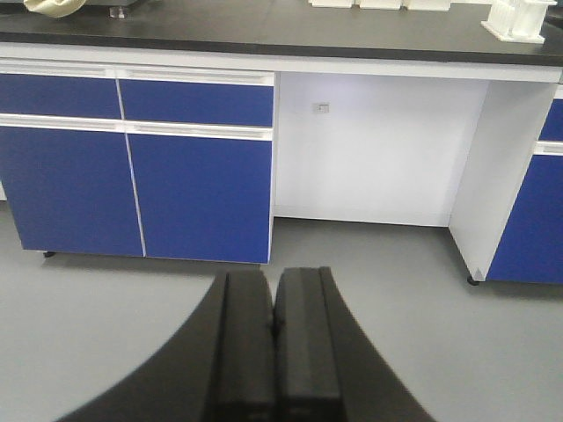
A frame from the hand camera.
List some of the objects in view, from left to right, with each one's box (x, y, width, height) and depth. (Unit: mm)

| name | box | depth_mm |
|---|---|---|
| blue and white cabinet | [0, 63, 274, 200] | 1179 |
| white wall socket | [312, 102, 18, 11] | 1427 |
| white plastic box | [482, 0, 75, 44] | 1057 |
| blue and white cabinet | [486, 88, 77, 195] | 1231 |

